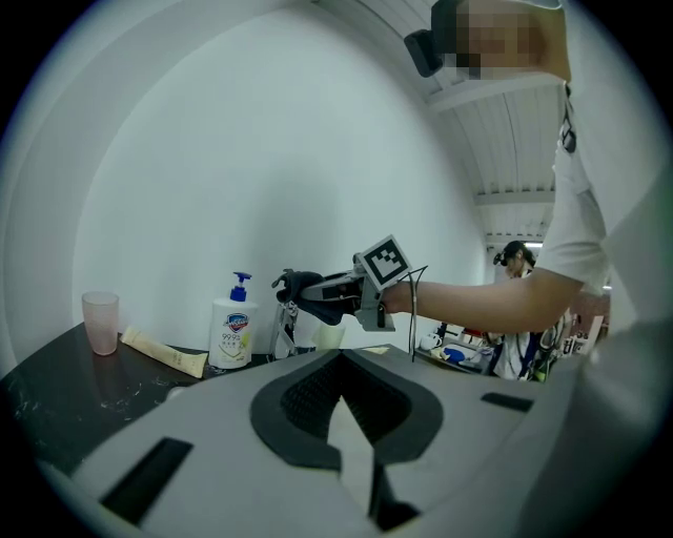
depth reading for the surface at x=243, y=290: 28.7 centimeters
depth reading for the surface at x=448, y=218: 114.7 centimeters
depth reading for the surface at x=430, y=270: 92.8 centimeters
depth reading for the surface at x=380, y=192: 61.3 centimeters
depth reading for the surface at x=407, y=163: 75.0 centimeters
